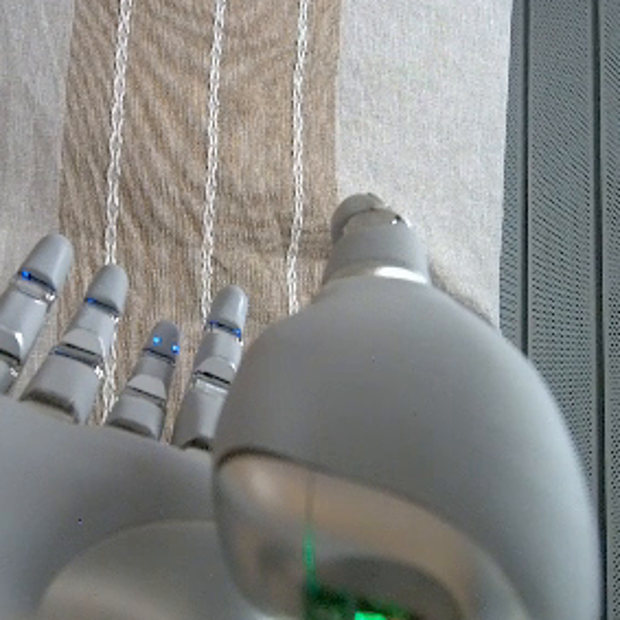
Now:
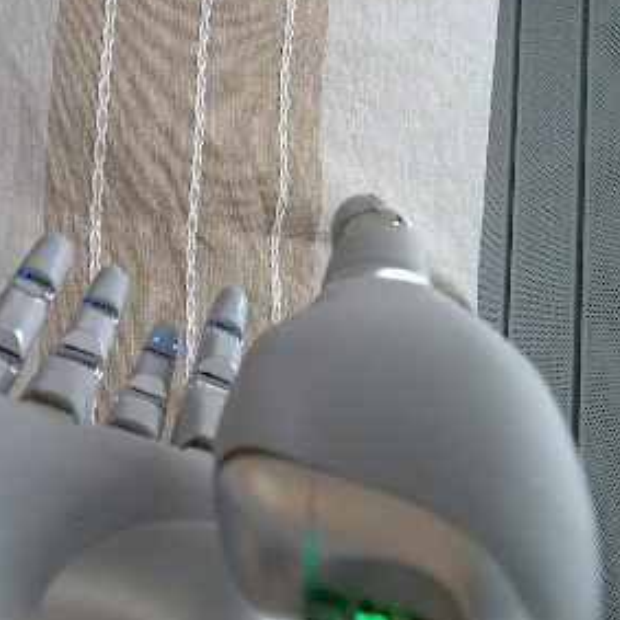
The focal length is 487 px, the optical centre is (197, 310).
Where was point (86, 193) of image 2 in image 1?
[101, 219]
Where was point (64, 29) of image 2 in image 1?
[77, 56]
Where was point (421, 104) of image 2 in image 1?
[436, 119]
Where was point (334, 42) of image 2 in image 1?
[346, 60]
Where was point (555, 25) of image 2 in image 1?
[565, 34]
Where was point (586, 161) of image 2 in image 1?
[601, 169]
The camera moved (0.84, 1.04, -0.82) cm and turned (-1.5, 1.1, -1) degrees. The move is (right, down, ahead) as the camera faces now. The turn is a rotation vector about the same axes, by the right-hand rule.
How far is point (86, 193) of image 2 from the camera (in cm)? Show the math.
In image 1: (101, 219)
Lens distortion: small, but non-square pixels can throw off triangulation
Estimated depth ≈ 51.5 cm
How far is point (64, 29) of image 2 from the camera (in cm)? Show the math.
In image 1: (77, 56)
Lens distortion: small, but non-square pixels can throw off triangulation
Estimated depth ≈ 51.2 cm
